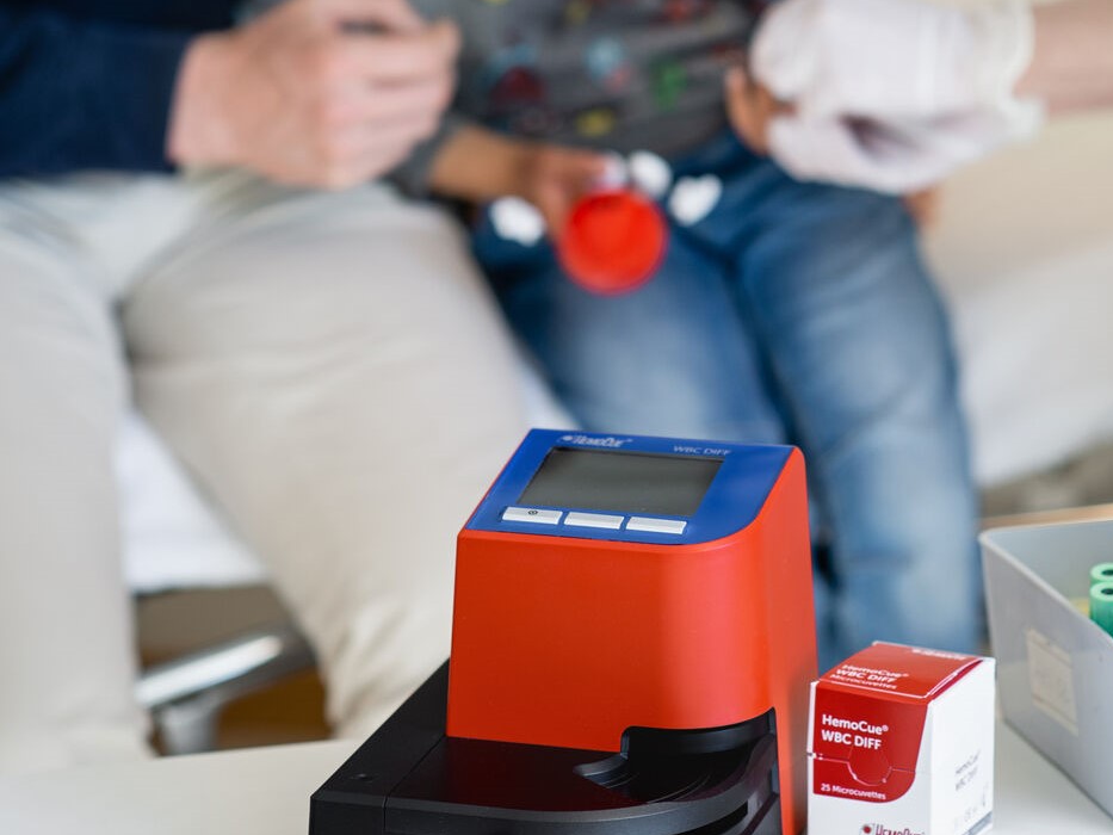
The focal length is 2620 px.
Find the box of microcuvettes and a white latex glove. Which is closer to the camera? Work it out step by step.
Box of microcuvettes: at (901, 760), depth ≈ 96.9 cm
White latex glove: at (890, 84), depth ≈ 150.5 cm
Depths: 96.9 < 150.5
Closer: box of microcuvettes
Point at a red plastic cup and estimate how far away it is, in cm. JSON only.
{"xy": [612, 241], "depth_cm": 159.4}
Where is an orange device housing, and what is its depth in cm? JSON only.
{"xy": [641, 635], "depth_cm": 95.6}
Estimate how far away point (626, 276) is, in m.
1.645
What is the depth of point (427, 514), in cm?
147.9
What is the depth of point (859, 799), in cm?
98.1
